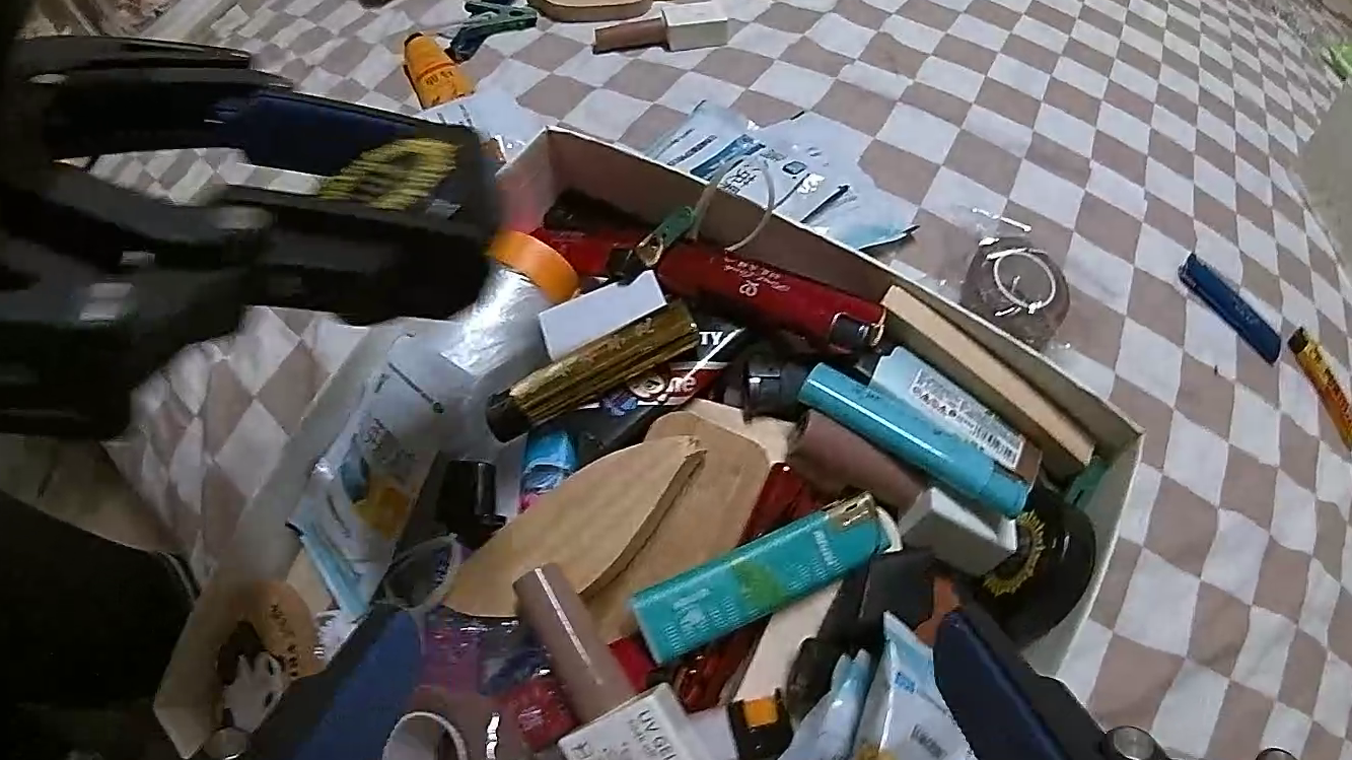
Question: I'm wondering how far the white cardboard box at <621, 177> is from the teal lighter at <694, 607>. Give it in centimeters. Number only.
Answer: 17.4

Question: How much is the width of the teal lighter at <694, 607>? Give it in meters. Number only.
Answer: 0.021

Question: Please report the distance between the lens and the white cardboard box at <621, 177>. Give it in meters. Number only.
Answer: 0.245

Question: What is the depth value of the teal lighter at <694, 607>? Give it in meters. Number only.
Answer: 0.173

